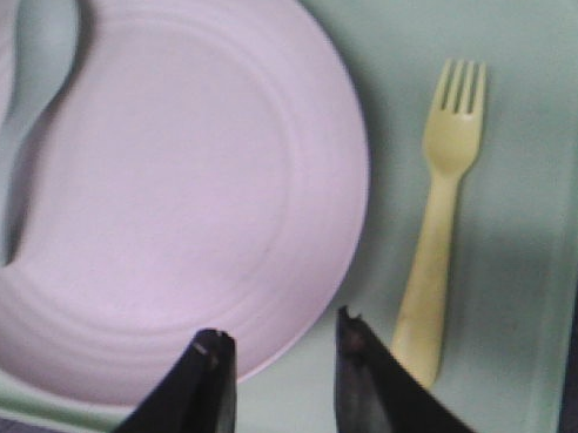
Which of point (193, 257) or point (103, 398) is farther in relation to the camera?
point (193, 257)

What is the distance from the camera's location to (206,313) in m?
0.280

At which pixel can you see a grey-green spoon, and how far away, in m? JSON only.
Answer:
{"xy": [24, 96], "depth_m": 0.283}

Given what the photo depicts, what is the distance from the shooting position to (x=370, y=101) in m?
0.283

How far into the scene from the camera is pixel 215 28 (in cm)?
28.9

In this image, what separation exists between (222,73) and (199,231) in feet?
0.262

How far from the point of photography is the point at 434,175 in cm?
27.5

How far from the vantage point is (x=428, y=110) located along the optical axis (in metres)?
0.281

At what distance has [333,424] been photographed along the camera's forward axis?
27.3 cm

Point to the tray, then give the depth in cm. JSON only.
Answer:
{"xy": [511, 83], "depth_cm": 27.9}

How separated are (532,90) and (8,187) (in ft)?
0.845

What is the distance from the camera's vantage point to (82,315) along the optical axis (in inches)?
11.17

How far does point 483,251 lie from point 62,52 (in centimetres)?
22.4

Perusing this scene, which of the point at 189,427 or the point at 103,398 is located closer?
the point at 189,427

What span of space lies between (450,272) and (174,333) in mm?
135

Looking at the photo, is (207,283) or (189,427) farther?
(207,283)

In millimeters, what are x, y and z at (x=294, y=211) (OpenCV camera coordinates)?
(3, -2, 281)

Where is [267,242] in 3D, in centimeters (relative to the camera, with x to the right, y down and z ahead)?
(-1.1, 1.3, 28.0)

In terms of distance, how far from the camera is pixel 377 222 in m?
0.279
